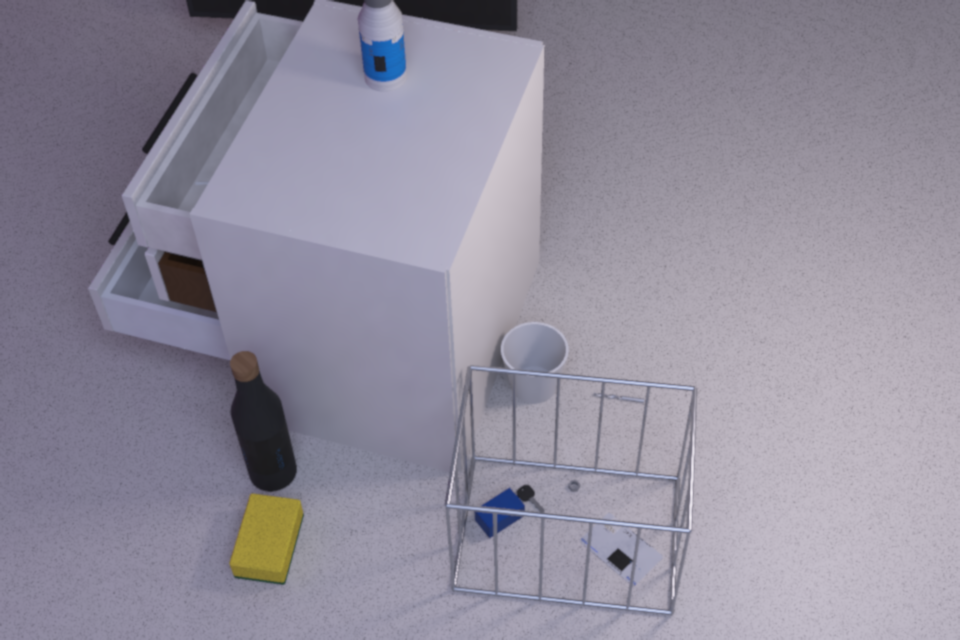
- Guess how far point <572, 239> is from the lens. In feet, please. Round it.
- ~6 ft
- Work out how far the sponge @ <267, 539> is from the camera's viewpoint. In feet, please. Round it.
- ~5 ft
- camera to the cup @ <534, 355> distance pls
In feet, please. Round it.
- ~6 ft
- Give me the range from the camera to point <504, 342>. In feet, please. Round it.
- ~6 ft
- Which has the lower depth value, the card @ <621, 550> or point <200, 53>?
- the card @ <621, 550>
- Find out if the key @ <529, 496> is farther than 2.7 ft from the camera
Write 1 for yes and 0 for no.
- 1
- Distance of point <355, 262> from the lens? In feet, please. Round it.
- ~5 ft
